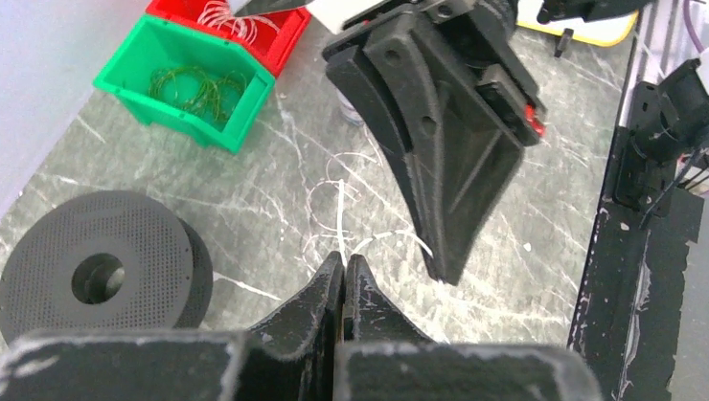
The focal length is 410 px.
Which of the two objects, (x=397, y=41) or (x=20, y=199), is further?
(x=20, y=199)

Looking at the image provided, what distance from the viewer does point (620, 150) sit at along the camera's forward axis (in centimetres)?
55.1

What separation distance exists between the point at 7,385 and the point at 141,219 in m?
0.473

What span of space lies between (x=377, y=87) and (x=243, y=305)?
0.375 meters

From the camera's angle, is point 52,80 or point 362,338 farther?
point 52,80

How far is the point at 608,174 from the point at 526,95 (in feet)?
1.407

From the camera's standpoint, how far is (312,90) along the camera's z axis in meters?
0.596

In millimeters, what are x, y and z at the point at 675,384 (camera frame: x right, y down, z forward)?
(362, 207, 446)

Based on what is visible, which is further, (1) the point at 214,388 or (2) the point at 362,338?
(2) the point at 362,338

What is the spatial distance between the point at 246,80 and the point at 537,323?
1.598 ft

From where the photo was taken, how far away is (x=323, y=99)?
0.589 m

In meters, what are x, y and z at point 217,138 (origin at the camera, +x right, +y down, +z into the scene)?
(-0.167, -0.076, 0.510)

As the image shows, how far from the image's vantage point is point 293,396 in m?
0.048

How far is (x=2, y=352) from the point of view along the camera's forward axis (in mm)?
474

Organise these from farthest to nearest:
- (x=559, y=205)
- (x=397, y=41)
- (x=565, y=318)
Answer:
1. (x=559, y=205)
2. (x=565, y=318)
3. (x=397, y=41)

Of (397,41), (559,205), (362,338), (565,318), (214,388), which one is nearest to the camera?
(214,388)

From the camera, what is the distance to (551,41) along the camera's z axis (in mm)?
616

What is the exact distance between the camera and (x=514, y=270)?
0.498 metres

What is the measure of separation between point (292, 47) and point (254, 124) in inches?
5.03

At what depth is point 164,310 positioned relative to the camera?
16.62 inches

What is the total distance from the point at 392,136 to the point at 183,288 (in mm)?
327

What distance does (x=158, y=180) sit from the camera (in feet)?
1.798

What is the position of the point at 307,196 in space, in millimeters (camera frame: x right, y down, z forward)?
(-60, -5, 536)
